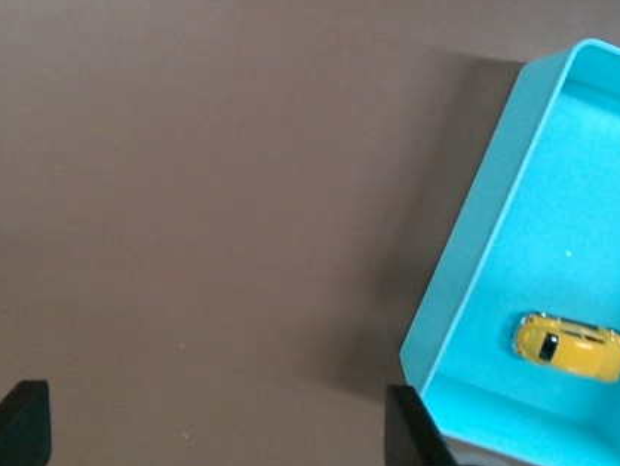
Would you say the spot at (x=359, y=444) lies more than 440 mm from where the camera is?
Options: No | Yes
Yes
What is the true 3D distance from the spot at (x=430, y=353) to the spot at (x=359, y=444)?
Options: 189 mm | 397 mm
189 mm
Is the spot at (x=334, y=279) farther from the camera than the spot at (x=430, y=353), or is it the other way around?
Options: the spot at (x=430, y=353) | the spot at (x=334, y=279)
the spot at (x=334, y=279)
How far is the spot at (x=205, y=264) located from the spot at (x=370, y=356)?
Options: 181 mm | 314 mm
181 mm
How far does the spot at (x=475, y=392) lie from the point of view of this shot?
Options: 570 mm | 893 mm
570 mm
camera to the spot at (x=370, y=356) distance pls
Options: 395 mm | 569 mm
569 mm
